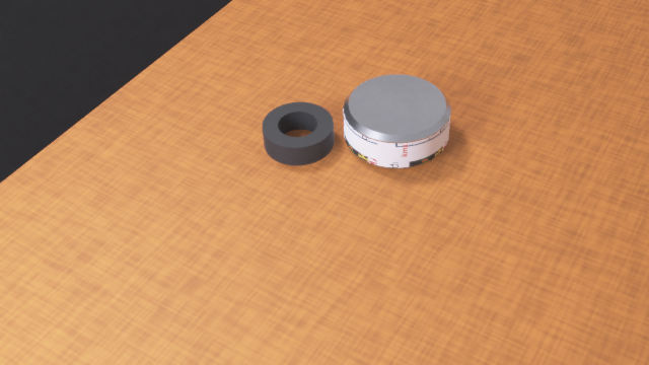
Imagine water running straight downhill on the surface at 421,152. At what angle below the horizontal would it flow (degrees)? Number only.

90

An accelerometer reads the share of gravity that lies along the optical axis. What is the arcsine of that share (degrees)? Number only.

44

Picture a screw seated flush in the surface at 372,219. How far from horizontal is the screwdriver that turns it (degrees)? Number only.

90

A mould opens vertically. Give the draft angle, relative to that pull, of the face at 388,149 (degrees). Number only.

0

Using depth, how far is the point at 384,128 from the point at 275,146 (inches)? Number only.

3.5

